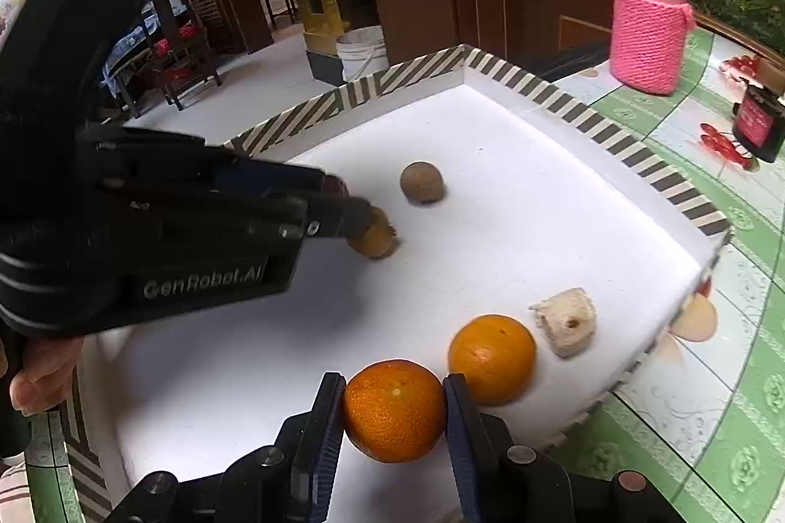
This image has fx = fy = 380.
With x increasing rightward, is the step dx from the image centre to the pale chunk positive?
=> yes
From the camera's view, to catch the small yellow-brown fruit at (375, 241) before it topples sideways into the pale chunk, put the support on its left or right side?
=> right
